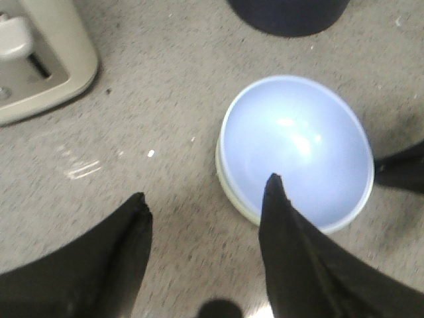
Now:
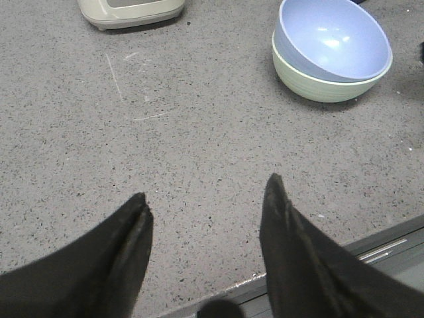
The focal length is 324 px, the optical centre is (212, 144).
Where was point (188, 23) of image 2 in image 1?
[107, 91]
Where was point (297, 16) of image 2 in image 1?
[247, 112]
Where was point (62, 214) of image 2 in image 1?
out of view
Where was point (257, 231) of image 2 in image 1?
out of view
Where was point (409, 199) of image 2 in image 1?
out of view
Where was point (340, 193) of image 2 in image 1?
out of view
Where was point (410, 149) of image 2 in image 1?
hidden
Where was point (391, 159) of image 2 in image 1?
hidden
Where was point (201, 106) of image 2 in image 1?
hidden
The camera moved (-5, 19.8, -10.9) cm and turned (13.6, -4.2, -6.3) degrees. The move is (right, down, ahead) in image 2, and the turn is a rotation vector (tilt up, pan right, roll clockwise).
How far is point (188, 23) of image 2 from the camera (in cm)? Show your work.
Same point in image 1: (107, 91)
Lens distortion: small
Without the rotation = (107, 91) rotated by (-13.6, 4.2, 6.3) degrees = (136, 159)
Shift in y = 159 − 23 = 136 px
Pixels from centre = 159 − 144 = 15 px
Depth = (focal length × move down − pixels from centre × move ahead) / shift = (324 × 19.8 − 15 × (-10.9)) / 136 = (6415.2 − (-163.5)) / 136 = 6578.7 / 136 = 48.4 cm
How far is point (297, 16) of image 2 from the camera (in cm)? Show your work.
Same point in image 1: (247, 112)
Lens distortion: small
Without the rotation = (247, 112) rotated by (-13.6, 4.2, 6.3) degrees = (271, 195)
Shift in y = 195 − 16 = 179 px
Pixels from centre = 195 − 144 = 51 px
Depth = (focal length × move down − pixels from centre × move ahead) / shift = (324 × 19.8 − 51 × (-10.9)) / 179 = (6415.2 − (-555.9)) / 179 = 6971.1 / 179 = 38.9 cm
